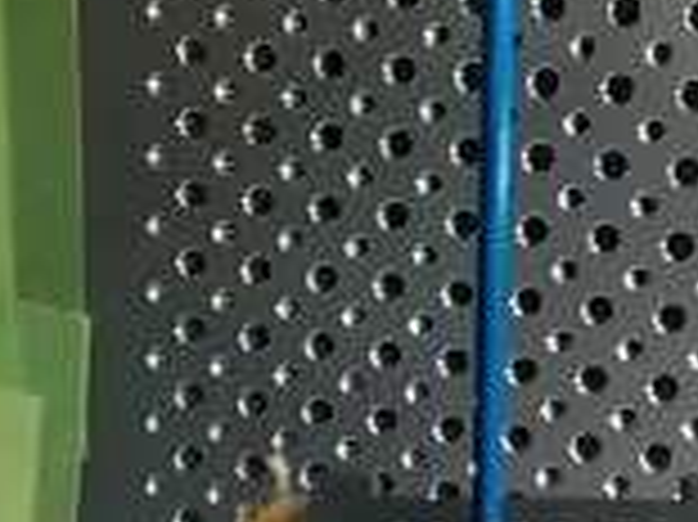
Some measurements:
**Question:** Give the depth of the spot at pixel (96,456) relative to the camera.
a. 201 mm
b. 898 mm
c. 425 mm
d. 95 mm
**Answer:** c.

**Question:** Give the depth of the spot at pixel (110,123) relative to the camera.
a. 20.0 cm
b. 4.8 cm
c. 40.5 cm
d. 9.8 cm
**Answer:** c.

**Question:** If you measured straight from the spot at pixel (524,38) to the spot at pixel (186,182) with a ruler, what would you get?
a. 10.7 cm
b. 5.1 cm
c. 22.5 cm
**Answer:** a.

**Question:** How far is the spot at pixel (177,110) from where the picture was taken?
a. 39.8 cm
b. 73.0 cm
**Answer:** a.

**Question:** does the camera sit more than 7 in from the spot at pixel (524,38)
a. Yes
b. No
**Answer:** a.

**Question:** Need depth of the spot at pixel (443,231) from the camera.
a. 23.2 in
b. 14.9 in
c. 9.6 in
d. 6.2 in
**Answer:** b.

